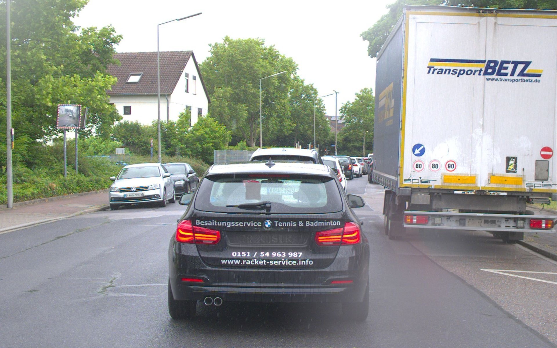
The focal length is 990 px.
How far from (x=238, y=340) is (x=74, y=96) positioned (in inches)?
1238

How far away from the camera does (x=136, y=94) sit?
78167 millimetres

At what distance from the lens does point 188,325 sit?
8.00m

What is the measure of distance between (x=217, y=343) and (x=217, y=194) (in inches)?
47.2

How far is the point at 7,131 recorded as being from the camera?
3435cm

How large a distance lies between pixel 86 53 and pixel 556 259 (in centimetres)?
3492

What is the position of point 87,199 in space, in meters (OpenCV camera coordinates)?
(-6.62, 1.01, 34.83)

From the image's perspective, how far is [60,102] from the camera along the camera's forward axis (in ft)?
123

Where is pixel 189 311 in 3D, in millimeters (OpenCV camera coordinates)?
(-744, 1189, 8442)

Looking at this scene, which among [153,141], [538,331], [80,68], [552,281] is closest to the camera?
[538,331]

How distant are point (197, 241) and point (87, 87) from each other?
33.4 m

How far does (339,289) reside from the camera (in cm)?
777

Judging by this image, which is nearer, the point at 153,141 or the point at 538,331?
the point at 538,331

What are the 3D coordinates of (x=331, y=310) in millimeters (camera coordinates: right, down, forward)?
(440, 1111, 7955)

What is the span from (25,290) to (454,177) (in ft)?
22.6

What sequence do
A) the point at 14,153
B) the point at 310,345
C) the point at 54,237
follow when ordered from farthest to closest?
the point at 14,153, the point at 54,237, the point at 310,345

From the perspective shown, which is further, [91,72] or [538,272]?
[91,72]

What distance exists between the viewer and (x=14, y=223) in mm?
24083

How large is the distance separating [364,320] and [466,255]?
308 inches

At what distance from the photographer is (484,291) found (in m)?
11.5

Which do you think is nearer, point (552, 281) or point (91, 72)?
point (552, 281)

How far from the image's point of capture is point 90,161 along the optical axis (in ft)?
151

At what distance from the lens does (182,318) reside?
8003mm
